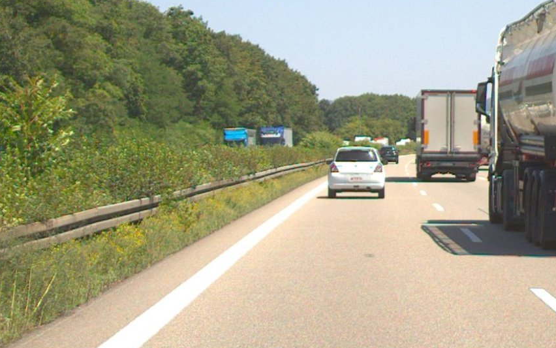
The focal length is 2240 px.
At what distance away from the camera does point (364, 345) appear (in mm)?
16962

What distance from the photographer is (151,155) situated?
35.9 meters

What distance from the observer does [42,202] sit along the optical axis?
21995mm

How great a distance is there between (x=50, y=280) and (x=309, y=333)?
13.0ft

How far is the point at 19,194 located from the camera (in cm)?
2098

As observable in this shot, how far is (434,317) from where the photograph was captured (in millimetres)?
19621

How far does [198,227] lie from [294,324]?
15926 millimetres

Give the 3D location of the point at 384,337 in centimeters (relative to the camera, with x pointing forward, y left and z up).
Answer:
(1762, -84, -128)

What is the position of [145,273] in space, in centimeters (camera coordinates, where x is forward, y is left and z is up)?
(2556, 151, -113)

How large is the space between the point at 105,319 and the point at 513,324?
11.4 ft

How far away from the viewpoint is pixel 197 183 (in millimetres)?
40238

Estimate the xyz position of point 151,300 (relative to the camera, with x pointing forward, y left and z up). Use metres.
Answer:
(21.19, 1.19, -1.19)

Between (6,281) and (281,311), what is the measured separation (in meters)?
2.64

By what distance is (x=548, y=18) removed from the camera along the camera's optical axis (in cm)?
3672

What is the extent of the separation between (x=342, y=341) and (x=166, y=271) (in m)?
9.13

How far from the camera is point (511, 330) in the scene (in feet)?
60.0

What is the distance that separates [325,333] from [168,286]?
5654 mm

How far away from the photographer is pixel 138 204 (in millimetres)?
30270
